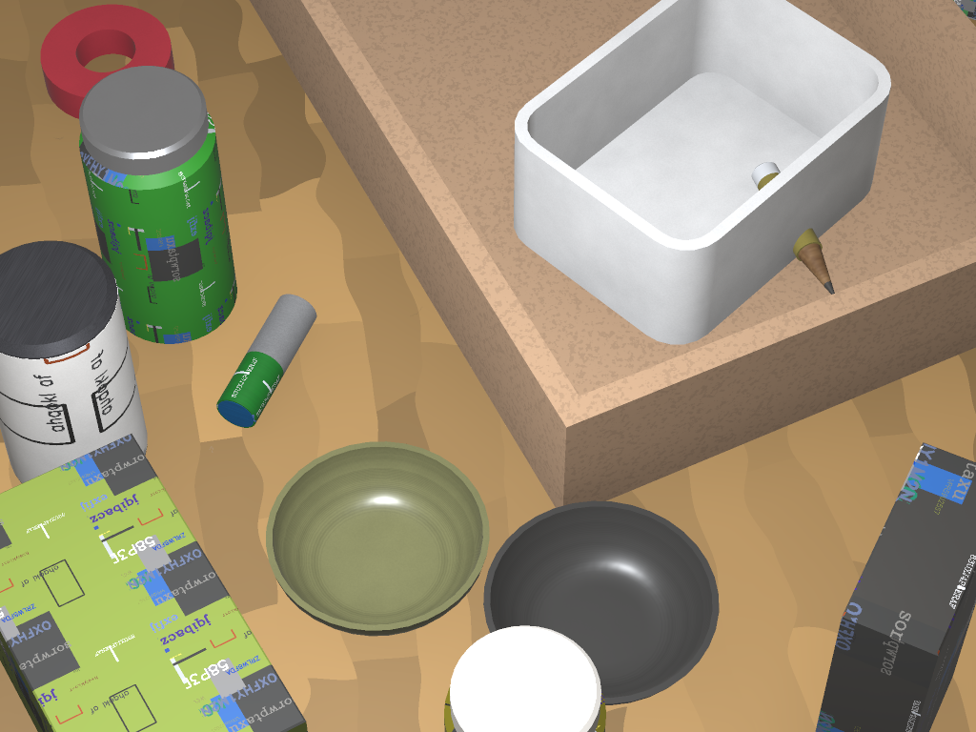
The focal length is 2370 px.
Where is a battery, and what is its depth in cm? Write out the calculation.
Location: (266, 361)
Edges: (231, 421), (303, 299)
Size in pixels = sqrt((303 - 231)^2 + (421 - 299)^2) = 142 px
Physical size ≈ 7.2 cm
Distance from the camera = focal length * physical size / size in pixels = 2370 * 7.2 / 142 = 120.2 cm
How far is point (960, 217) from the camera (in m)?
1.223
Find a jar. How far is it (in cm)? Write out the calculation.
Location: (158, 202)
Edges: (93, 215), (223, 194)
Size in pixels = sqrt((223 - 93)^2 + (215 - 194)^2) = 132 px
Physical size ≈ 6.1 cm
Distance from the camera = focal length * physical size / size in pixels = 2370 * 6.1 / 132 = 109.5 cm
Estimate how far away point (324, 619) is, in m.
1.052
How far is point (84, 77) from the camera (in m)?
1.261
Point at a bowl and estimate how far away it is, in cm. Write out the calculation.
Location: (609, 592)
Edges: (512, 534), (703, 654)
Size in pixels = sqrt((703 - 512)^2 + (654 - 534)^2) = 226 px
Physical size ≈ 10.4 cm
Distance from the camera = focal length * physical size / size in pixels = 2370 * 10.4 / 226 = 109.1 cm
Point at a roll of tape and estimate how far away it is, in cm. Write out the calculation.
Location: (95, 41)
Edges: (45, 81), (160, 21)
Size in pixels = sqrt((160 - 45)^2 + (81 - 21)^2) = 130 px
Physical size ≈ 7.2 cm
Distance from the camera = focal length * physical size / size in pixels = 2370 * 7.2 / 130 = 131.3 cm
